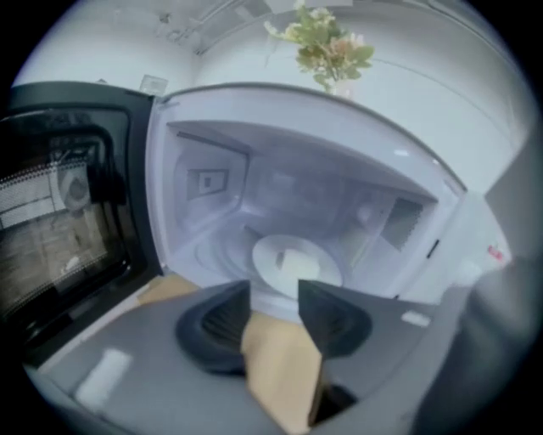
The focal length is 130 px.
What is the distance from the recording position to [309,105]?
0.203ft

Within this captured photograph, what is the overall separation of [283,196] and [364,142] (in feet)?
0.959

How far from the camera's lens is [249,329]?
132 millimetres

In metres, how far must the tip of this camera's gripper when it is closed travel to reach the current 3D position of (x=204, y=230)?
0.175

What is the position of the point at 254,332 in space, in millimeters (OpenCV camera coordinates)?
(-24, 148, 129)

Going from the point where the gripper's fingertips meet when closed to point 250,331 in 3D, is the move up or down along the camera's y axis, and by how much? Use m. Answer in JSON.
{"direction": "down", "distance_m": 0.094}

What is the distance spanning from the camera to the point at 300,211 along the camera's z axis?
1.183ft

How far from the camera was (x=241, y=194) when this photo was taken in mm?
364

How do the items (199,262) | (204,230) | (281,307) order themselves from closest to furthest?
(281,307)
(199,262)
(204,230)

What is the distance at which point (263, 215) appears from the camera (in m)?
0.366

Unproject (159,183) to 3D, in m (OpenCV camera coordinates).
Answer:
(-0.123, -0.036, 0.110)

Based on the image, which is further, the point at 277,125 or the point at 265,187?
the point at 265,187

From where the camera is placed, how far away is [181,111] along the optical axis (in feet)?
0.258

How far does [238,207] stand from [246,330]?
0.974 ft

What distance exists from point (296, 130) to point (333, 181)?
282 mm

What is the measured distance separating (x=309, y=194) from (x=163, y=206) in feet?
1.049

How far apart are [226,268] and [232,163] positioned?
24.1 cm

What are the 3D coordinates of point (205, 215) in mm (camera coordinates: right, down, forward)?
(-132, -2, 236)

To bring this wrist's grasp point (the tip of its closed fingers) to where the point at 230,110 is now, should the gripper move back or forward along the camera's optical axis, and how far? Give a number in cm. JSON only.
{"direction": "back", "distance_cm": 3.6}

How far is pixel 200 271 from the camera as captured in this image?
15.5 centimetres

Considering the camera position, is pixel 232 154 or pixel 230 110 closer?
pixel 230 110

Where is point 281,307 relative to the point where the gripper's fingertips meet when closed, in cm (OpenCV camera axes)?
(0.2, 5.6, 2.4)

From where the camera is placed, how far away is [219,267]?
16.2cm

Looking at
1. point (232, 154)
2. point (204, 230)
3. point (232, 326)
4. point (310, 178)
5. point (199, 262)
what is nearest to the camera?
point (232, 326)

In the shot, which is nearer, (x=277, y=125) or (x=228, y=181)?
(x=277, y=125)

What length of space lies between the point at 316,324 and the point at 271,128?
15.0cm

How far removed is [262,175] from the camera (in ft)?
1.153
